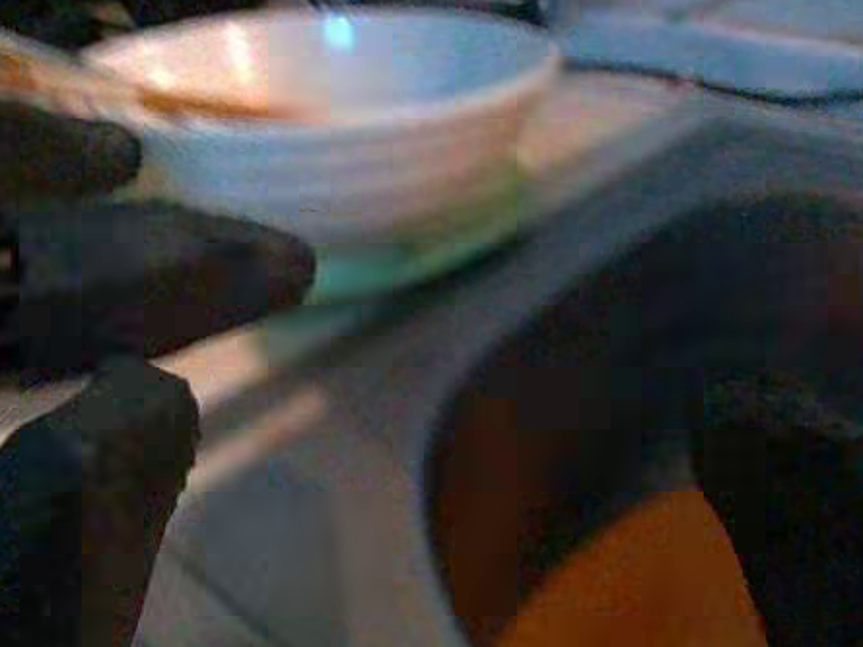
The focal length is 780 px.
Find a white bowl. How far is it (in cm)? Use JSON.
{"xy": [407, 117], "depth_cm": 18.9}
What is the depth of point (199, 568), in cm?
16.8
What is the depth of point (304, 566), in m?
0.170
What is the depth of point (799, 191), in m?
0.365
